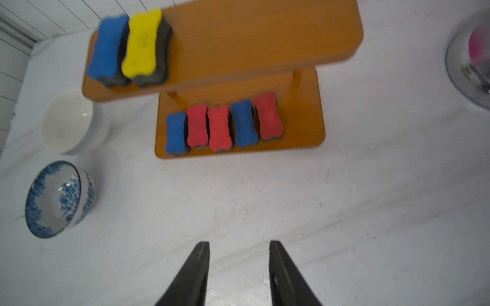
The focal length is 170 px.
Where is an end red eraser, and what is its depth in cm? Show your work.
Position in the image: (198, 138)
Edges: (197, 105), (198, 147)
Apparent size = √((198 - 197)² + (147 - 105)²) = 42 px
Actual size ≈ 6.9 cm
Depth = focal length × actual size / apparent size = 170 × 6.9 / 42 = 27.9 cm
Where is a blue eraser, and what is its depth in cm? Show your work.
Position in the image: (242, 110)
Edges: (239, 101), (247, 145)
Apparent size = √((247 - 239)² + (145 - 101)²) = 45 px
Actual size ≈ 6.9 cm
Depth = focal length × actual size / apparent size = 170 × 6.9 / 45 = 26.1 cm
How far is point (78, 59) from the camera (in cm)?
43.7
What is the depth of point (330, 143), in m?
0.268
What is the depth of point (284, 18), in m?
0.163
